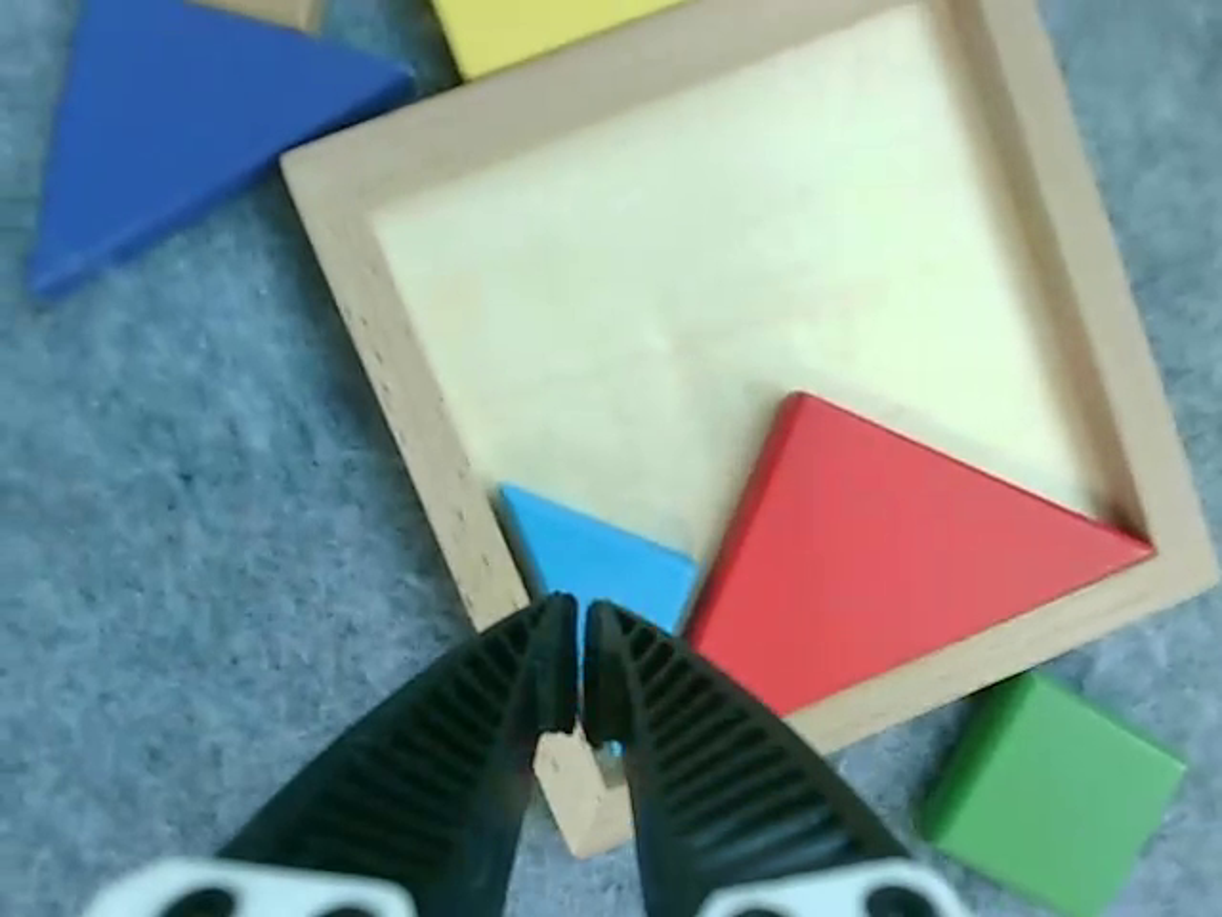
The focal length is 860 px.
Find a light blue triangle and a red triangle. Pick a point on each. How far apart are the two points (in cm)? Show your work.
Light blue triangle: at (596, 554), depth ≈ 14.0 cm
Red triangle: at (879, 545), depth ≈ 14.2 cm
Offset in the image plane ≈ 4.7 cm
Depth offset = 14.2 - 14.0 = 0.2 cm
Total distance = sqrt(offset in the image plane^2 + depth offset^2) = sqrt(4.7^2 + 0.2^2) = 4.7 cm
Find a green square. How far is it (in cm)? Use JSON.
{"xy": [1051, 788], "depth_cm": 14.9}
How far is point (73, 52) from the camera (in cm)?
12.6
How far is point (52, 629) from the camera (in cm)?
14.0
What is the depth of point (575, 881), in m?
0.152
